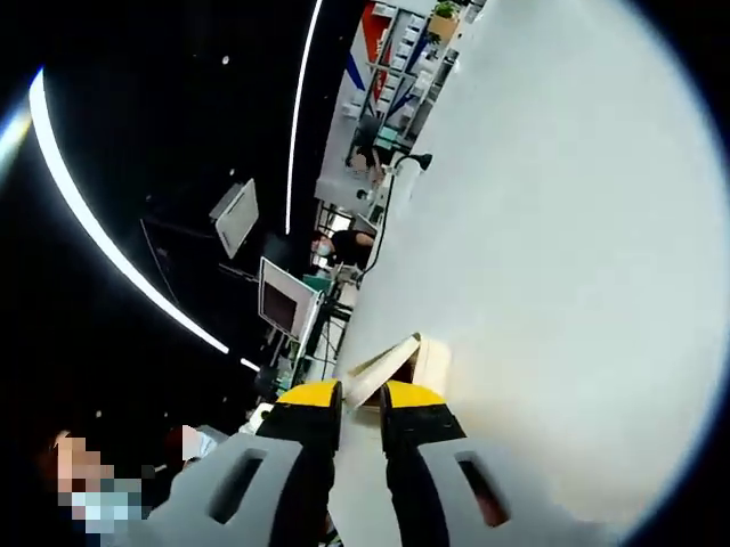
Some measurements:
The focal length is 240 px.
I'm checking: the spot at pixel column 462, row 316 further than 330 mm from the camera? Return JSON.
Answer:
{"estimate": false}
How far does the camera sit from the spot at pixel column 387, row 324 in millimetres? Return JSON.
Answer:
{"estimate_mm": 328}
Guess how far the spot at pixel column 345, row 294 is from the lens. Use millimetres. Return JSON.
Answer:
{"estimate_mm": 2391}
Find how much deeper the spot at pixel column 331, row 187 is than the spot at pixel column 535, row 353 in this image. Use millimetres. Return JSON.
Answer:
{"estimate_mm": 5703}
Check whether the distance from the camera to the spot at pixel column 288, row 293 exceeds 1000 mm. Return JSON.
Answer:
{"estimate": false}
